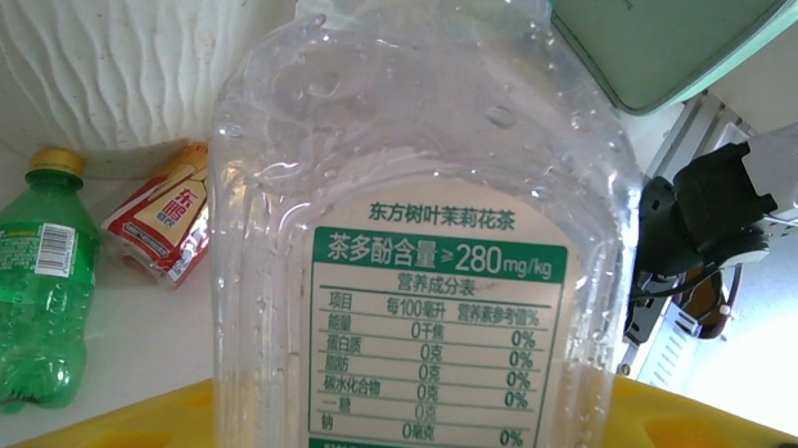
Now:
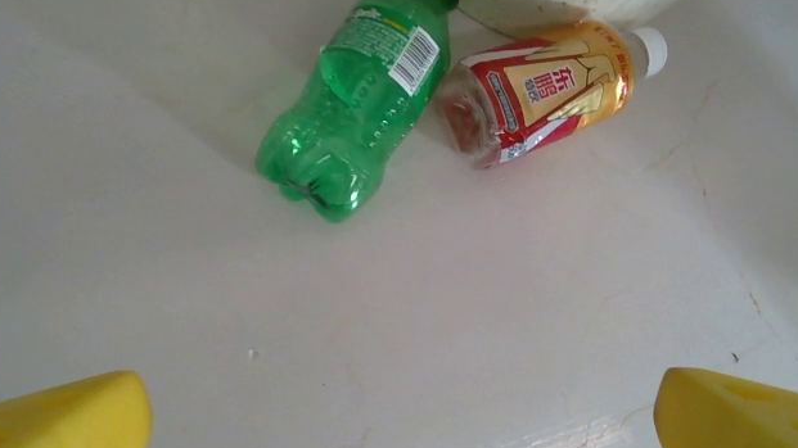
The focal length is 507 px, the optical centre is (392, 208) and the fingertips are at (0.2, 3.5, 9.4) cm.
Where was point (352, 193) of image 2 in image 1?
[58, 376]
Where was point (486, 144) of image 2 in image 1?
[156, 274]
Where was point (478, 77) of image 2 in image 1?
[116, 233]
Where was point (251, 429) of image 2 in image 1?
out of view
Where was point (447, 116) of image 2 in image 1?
[127, 264]
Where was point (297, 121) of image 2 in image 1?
out of view
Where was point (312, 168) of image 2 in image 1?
[6, 382]
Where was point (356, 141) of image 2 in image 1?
[36, 338]
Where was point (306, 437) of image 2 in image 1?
out of view
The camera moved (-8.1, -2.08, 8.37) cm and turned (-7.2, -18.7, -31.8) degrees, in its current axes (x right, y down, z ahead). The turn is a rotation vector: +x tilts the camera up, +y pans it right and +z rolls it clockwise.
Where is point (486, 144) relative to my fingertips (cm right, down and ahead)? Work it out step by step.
Match in image 1: (156, 274)
Lens distortion: small
Corrected for the turn = (156, 274) rotated by (7.2, 18.7, 31.8) degrees = (346, 130)
Shift in x = 346 − 486 = -140 px
Pixels from centre = 346 − 392 = -46 px
Depth = (focal length × move right − pixels from centre × move ahead) ÷ shift = (507 × (-8.1) − (-46) × 8.37) ÷ (-140) = (-4106.7 − (-385.02)) ÷ (-140) = -3721.68 ÷ (-140) = 26.6 cm
Right of the camera = (x − centre x) × depth ÷ focal length = (486 − 392) × 26.6 ÷ 507 = 4.9 cm
Down from the camera = (y − centre y) × depth ÷ focal length = (144 − 208) × 26.6 ÷ 507 = -3.4 cm
From the fingertips = (right, down, depth) − fingertips = (4.9, -3.4, 26.6) − (0.2, 3.5, 9.4) = (4.7, -6.9, 17.2) cm
Between the fingers? no
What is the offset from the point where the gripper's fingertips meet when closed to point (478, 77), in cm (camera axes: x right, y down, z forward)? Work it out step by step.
Match in image 1: (116, 233)
Lens distortion: small
Corrected for the turn = (116, 233) rotated by (7.2, 18.7, 31.8) degrees = (335, 79)
Shift in x = 335 − 478 = -143 px
Pixels from centre = 335 − 392 = -57 px
Depth = (focal length × move right − pixels from centre × move ahead) ÷ shift = (507 × (-8.1) − (-57) × 8.37) ÷ (-143) = (-4106.7 − (-477.09)) ÷ (-143) = -3629.61 ÷ (-143) = 25.4 cm
Right of the camera = (x − centre x) × depth ÷ focal length = (478 − 392) × 25.4 ÷ 507 = 4.3 cm
Down from the camera = (y − centre y) × depth ÷ focal length = (77 − 208) × 25.4 ÷ 507 = -6.6 cm
From the fingertips = (right, down, depth) − fingertips = (4.3, -6.6, 25.4) − (0.2, 3.5, 9.4) = (4.1, -10.1, 16.0) cm
Between the fingers? no
